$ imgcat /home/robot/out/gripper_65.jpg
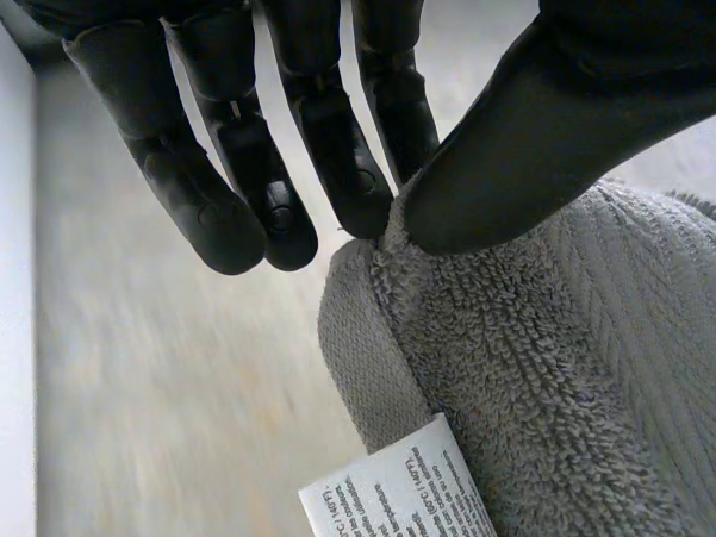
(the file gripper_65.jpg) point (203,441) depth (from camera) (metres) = 0.56
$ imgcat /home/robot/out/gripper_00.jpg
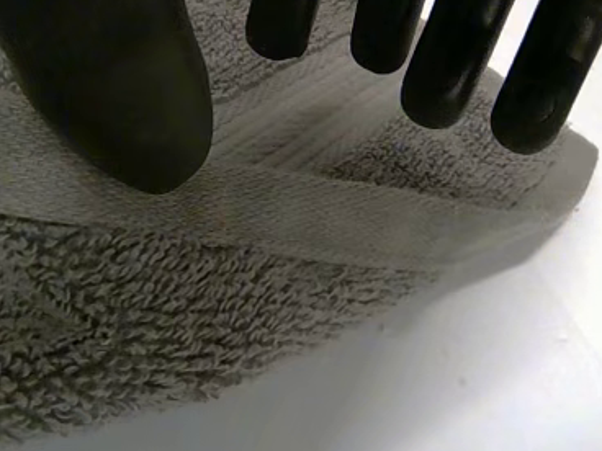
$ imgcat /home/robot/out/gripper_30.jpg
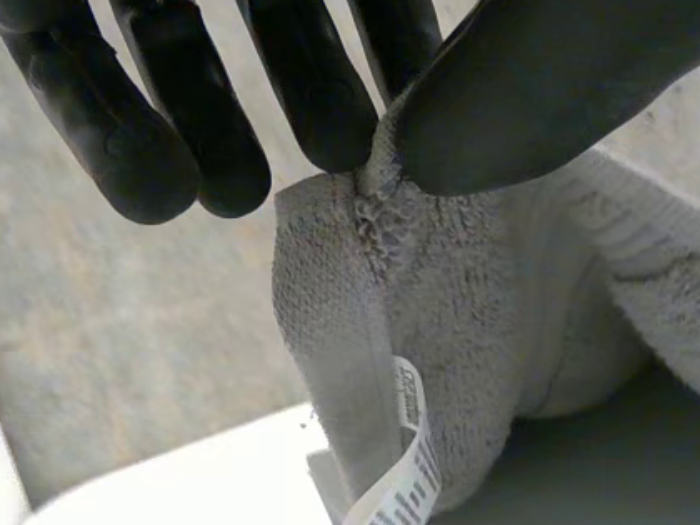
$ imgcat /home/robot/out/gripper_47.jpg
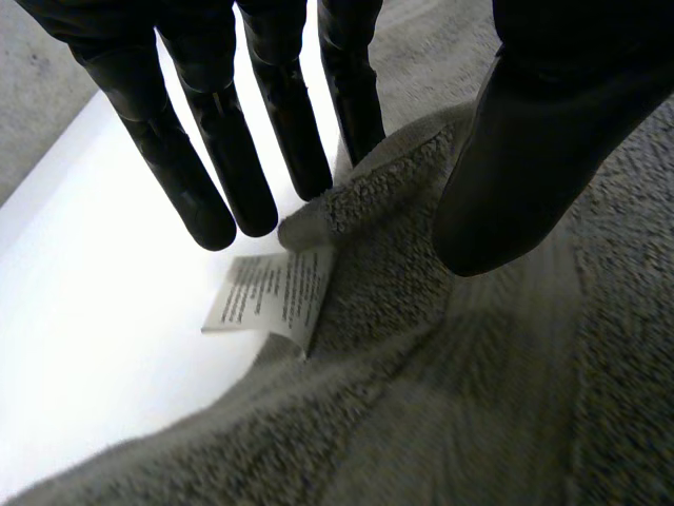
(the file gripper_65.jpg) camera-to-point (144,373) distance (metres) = 0.62
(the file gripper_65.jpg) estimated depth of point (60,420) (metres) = 0.59
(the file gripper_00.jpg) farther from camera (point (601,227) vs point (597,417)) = point (601,227)
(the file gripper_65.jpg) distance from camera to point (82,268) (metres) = 0.73
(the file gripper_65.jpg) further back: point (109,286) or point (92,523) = point (109,286)
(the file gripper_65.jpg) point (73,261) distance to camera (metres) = 0.74
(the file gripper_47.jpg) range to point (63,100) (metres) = 0.57
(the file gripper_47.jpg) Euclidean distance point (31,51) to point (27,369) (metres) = 0.49
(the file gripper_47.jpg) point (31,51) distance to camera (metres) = 0.54
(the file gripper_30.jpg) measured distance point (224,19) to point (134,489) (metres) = 0.41
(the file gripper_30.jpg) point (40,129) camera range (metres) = 0.56
